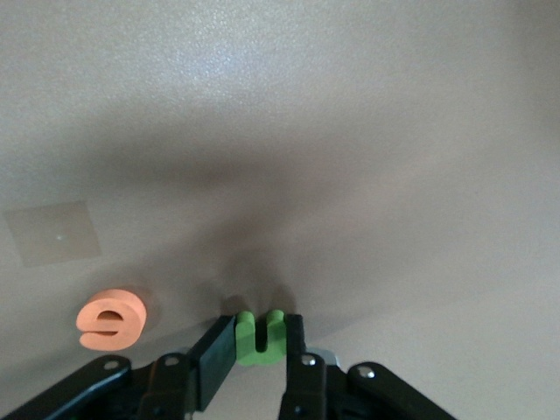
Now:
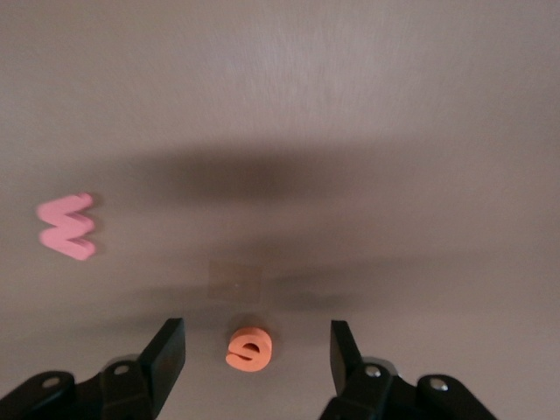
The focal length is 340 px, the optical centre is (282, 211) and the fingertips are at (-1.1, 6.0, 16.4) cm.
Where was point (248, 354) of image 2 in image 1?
[110, 327]
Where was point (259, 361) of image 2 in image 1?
[128, 334]
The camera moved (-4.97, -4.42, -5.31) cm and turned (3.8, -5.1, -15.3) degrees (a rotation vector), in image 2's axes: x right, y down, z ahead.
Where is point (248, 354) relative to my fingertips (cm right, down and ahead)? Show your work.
In image 1: (110, 327)
Lens distortion: small
With the camera's turn undone = (110, 327) rotated by (-3.8, 5.1, 15.3) degrees = (117, 302)
Disparity in x = 117 - 248 = -131 px
Pixels from centre = 117 - 282 = -165 px
Depth = (focal length × move right - pixels from centre × move ahead) / disparity = (340 × (-4.97) - (-165) × (-5.31)) / (-131) = (-1689.8 - 876.15) / (-131) = -2565.95 / (-131) = 19.6 cm
Right of the camera = (x - centre x) × depth / focal length = (248 - 282) × 19.6 / 340 = -2.0 cm
Down from the camera = (y - centre y) × depth / focal length = (354 - 211) × 19.6 / 340 = 8.2 cm
Offset = (right, down, depth) - fingertips = (-2.0, 8.2, 19.6) - (-1.1, 6.0, 16.4) = (-0.9, 2.2, 3.2) cm
Between the fingers? no
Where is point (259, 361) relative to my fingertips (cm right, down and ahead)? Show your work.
In image 1: (128, 334)
Lens distortion: small
With the camera's turn undone = (128, 334) rotated by (-3.8, 5.1, 15.3) degrees = (131, 314)
Disparity in x = 131 - 259 = -128 px
Pixels from centre = 131 - 282 = -151 px
Depth = (focal length × move right - pixels from centre × move ahead) / disparity = (340 × (-4.97) - (-151) × (-5.31)) / (-128) = (-1689.8 - 801.81) / (-128) = -2491.61 / (-128) = 19.5 cm
Right of the camera = (x - centre x) × depth / focal length = (259 - 282) × 19.5 / 340 = -1.3 cm
Down from the camera = (y - centre y) × depth / focal length = (361 - 211) × 19.5 / 340 = 8.6 cm
Offset = (right, down, depth) - fingertips = (-1.3, 8.6, 19.5) - (-1.1, 6.0, 16.4) = (-0.2, 2.6, 3.1) cm
Between the fingers? no
